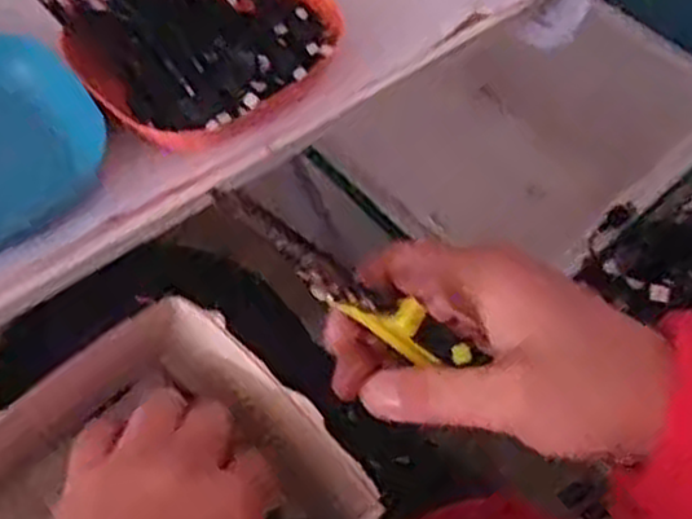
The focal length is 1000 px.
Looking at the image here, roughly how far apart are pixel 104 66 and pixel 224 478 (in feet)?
0.804

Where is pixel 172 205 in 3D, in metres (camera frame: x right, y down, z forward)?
(-0.092, -0.029, 0.531)

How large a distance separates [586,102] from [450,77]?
14.4 cm

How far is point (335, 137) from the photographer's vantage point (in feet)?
3.591

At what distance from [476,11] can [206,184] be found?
192 mm

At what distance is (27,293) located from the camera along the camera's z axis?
0.513m

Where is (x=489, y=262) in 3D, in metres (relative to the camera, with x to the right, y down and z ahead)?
(0.053, 0.001, 0.372)

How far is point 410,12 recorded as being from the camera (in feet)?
1.905

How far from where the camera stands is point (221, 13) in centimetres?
54.0

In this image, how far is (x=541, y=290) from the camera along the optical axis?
36.9cm

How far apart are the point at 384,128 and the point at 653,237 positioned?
378mm

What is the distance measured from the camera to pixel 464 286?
1.204 feet

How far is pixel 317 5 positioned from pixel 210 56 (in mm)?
76

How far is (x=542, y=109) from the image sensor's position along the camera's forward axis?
3.365ft

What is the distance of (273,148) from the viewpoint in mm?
539

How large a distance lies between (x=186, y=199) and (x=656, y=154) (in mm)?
606

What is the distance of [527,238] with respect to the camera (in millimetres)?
1075

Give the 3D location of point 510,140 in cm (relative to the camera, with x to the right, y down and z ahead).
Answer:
(17.4, -12.6, 105.2)
